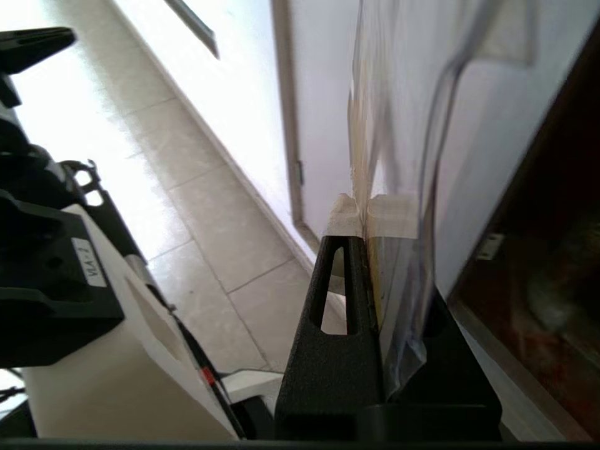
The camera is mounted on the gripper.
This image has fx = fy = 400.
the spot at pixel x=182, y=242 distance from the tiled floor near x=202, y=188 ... 0.29 m
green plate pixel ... No green plate in view
